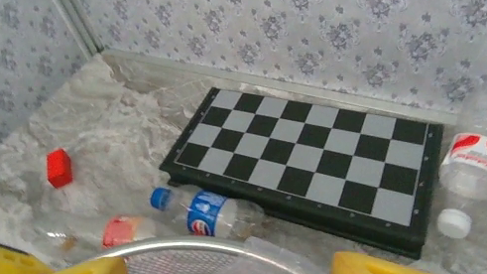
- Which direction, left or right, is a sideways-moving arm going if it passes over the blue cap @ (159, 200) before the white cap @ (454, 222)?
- Right.
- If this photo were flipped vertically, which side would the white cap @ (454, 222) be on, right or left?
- Right.
